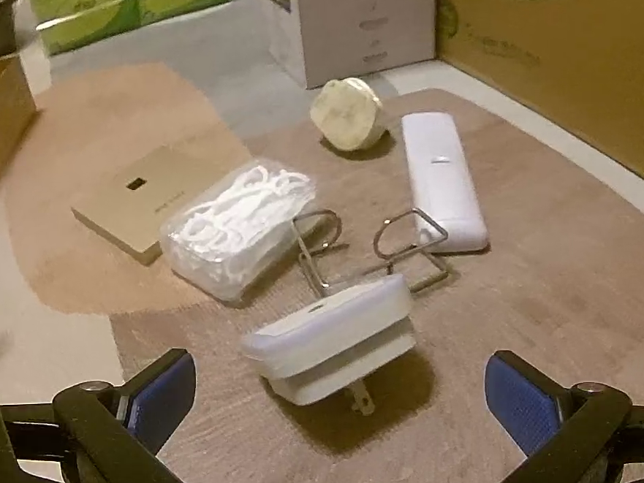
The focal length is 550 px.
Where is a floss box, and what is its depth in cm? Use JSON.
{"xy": [240, 226], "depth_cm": 28.2}
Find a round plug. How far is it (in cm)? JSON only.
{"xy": [346, 117], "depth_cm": 36.7}
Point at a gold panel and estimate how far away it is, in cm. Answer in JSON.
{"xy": [141, 197], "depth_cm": 34.0}
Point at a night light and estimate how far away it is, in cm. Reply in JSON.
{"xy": [335, 336], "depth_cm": 19.3}
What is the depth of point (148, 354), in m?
0.25
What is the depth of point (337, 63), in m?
0.46
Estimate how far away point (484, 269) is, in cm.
28.4
